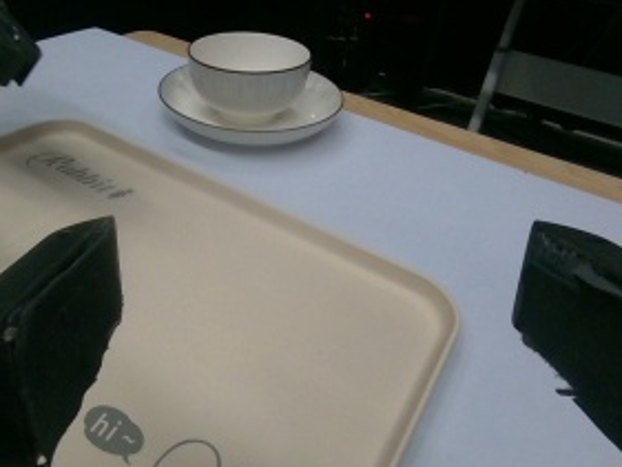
Measured in 3D, the distance from the point at 547,94 to the tray at 266,288 is 170.2 cm.
Measured from the camera, the point at 481,450 is 23.9 cm away.
The depth of the tray at 266,288 is 30.1 cm.
The point at 222,213 appears at a camera distance of 35.4 cm.
The distance from the camera to the point at 547,94 is 169.6 cm.
